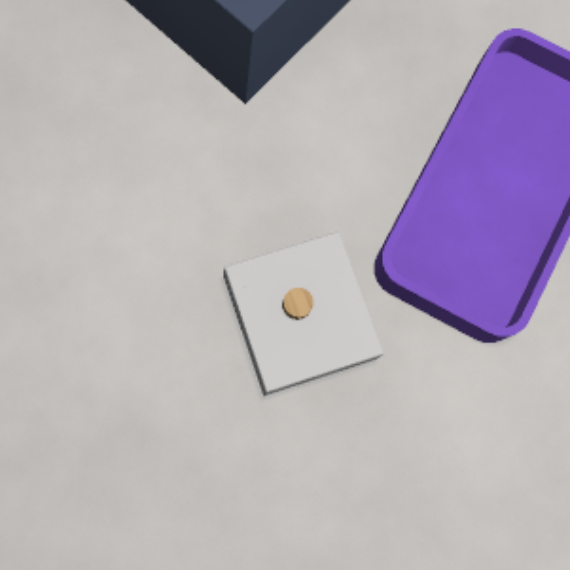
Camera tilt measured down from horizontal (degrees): 75°
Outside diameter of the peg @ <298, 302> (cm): 1.5 centimeters
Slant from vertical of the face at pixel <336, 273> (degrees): 90°
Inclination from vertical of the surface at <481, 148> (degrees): 90°
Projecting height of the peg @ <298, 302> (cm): 0.7 centimeters
